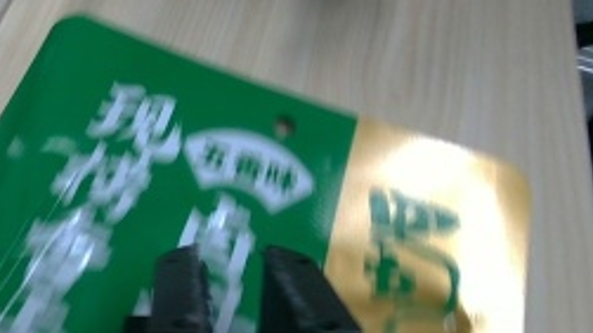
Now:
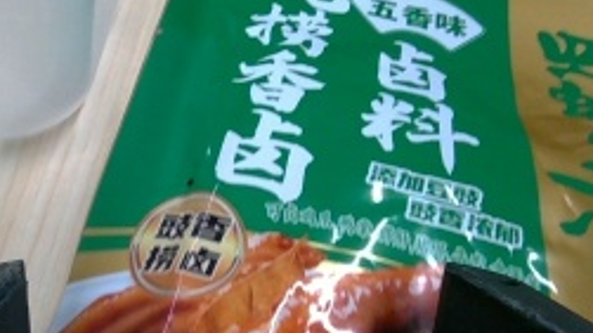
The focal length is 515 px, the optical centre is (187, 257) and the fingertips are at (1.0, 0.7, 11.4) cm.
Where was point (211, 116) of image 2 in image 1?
out of view
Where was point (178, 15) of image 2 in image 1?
out of view
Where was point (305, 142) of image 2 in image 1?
[68, 324]
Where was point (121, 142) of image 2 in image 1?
out of view
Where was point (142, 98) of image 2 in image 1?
out of view
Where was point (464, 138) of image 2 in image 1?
[242, 324]
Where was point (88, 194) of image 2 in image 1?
out of view
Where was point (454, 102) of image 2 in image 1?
[249, 279]
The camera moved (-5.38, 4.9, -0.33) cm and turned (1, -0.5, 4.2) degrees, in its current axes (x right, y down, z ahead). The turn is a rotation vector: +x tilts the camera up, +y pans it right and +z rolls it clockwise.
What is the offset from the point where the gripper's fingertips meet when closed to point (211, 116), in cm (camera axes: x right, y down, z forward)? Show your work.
Same point in image 1: out of view, so can't triangulate
Depth by eye ≈ 12.9 cm
Right of the camera = (x - centre x) · depth / focal length = (211 - 187) · 12.9 / 515 = 0.6 cm
Down from the camera = (y - centre y) · depth / focal length = (116 - 257) · 12.9 / 515 = -3.5 cm
From the fingertips = (right, down, depth) - fingertips = (0.6, -3.5, 12.9) - (1.0, 0.7, 11.4) = (-0.4, -4.2, 1.5) cm
Between the fingers? no
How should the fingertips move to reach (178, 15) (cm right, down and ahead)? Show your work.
Same point in image 1: out of view, so can't triangulate
Depth by eye ≈ 15.1 cm
Right of the camera = (x - centre x) · depth / focal length = (178 - 187) · 15.1 / 515 = -0.3 cm
Down from the camera = (y - centre y) · depth / focal length = (15 - 257) · 15.1 / 515 = -7.1 cm
From the fingertips = (right, down, depth) - fingertips = (-0.3, -7.1, 15.1) - (1.0, 0.7, 11.4) = (-1.3, -7.8, 3.7) cm
Between the fingers? no
